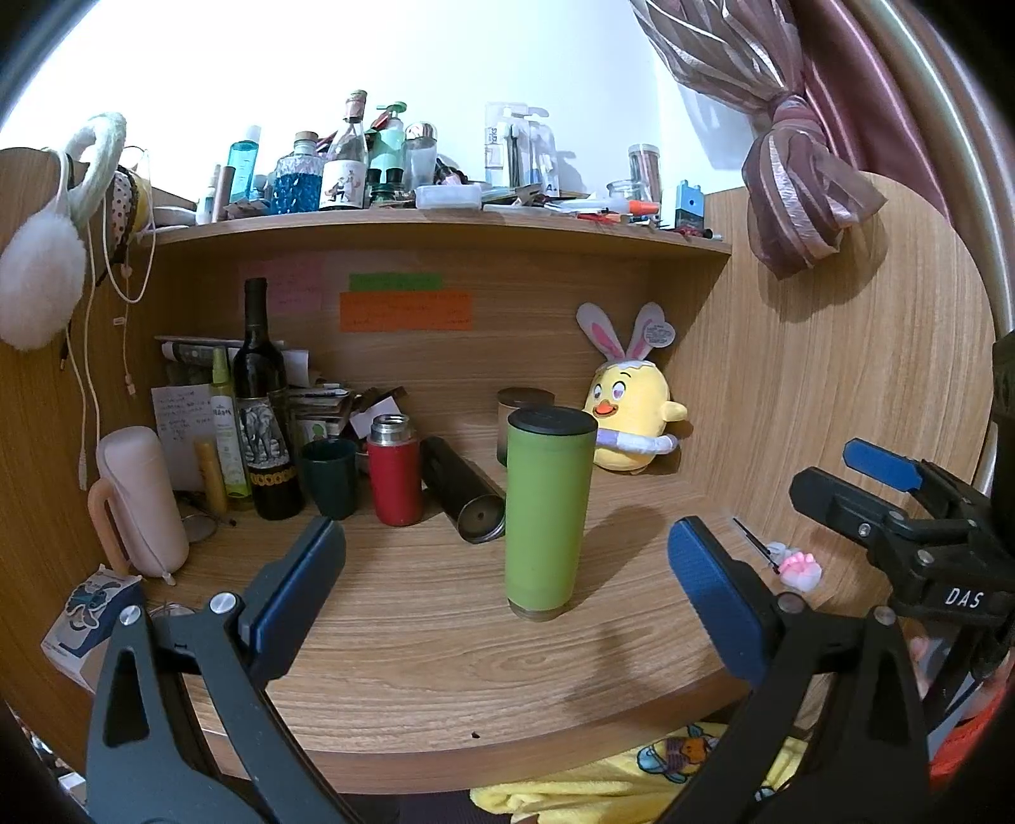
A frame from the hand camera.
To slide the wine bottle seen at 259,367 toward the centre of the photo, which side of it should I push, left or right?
left
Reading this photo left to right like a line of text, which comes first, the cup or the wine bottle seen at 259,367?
the wine bottle
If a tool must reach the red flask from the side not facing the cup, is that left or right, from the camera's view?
left
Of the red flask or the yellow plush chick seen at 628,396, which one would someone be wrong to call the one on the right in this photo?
the red flask
